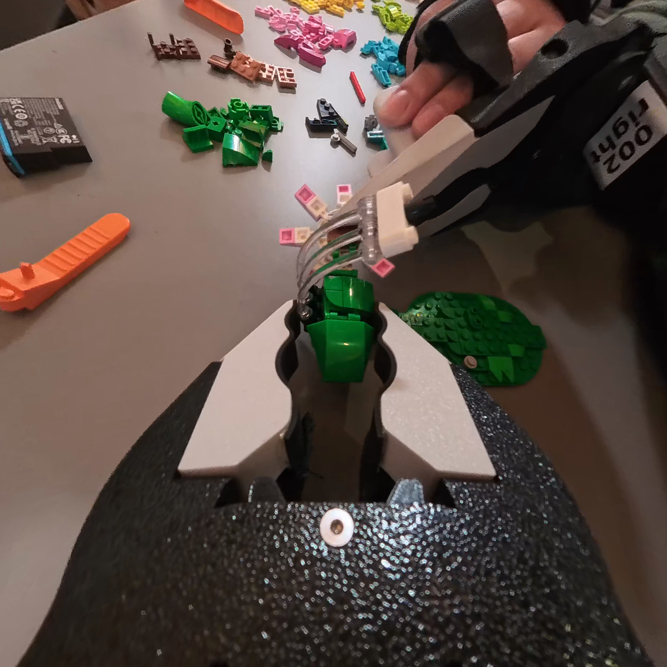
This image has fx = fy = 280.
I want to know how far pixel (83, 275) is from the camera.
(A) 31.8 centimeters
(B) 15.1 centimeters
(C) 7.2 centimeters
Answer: (B) 15.1 centimeters
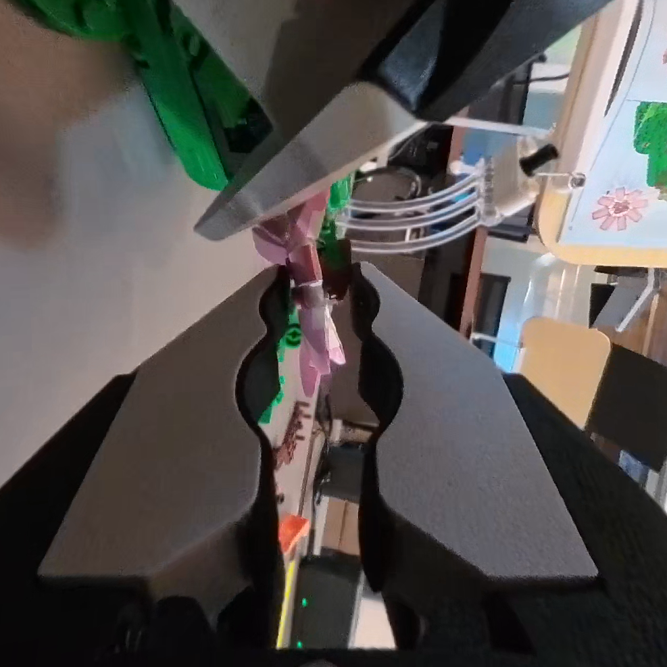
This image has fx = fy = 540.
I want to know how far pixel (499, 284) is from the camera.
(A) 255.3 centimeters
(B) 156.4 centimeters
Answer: (A) 255.3 centimeters
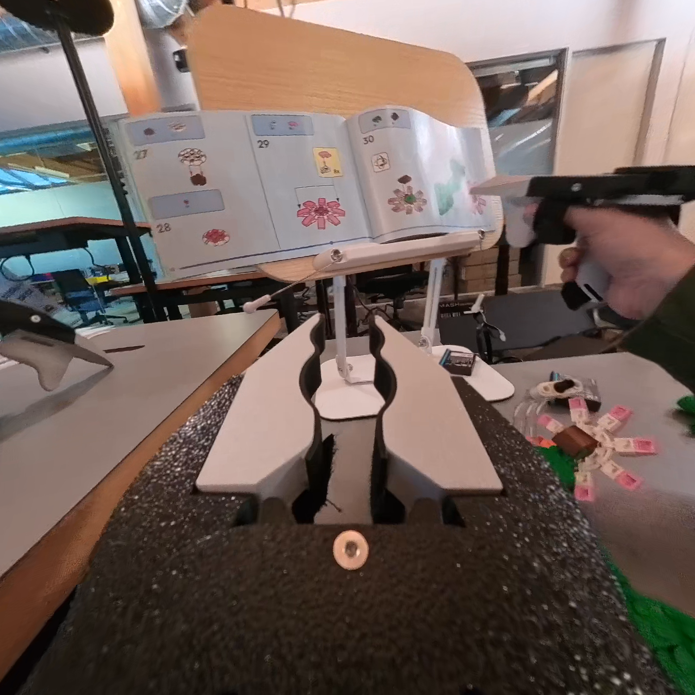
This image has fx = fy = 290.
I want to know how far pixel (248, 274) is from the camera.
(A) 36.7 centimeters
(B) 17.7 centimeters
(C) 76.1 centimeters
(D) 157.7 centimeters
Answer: (D) 157.7 centimeters
